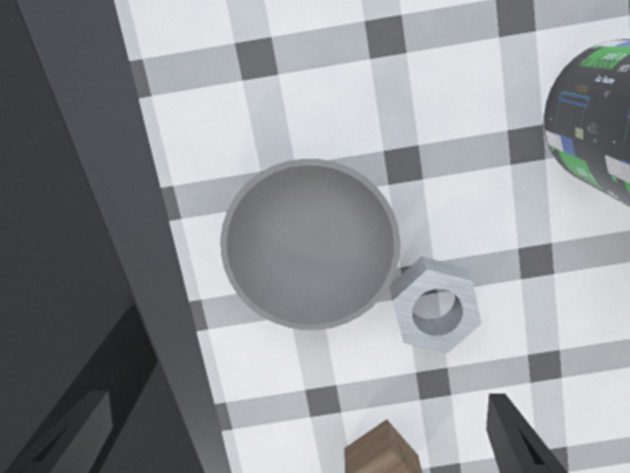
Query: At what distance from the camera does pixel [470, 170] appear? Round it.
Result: 0.31 meters.
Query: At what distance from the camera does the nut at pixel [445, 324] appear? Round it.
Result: 0.32 meters.
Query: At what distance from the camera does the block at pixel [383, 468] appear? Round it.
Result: 0.32 meters.
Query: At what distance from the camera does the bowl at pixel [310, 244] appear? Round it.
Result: 0.32 meters.
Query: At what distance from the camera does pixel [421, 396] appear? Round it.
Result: 0.34 meters.
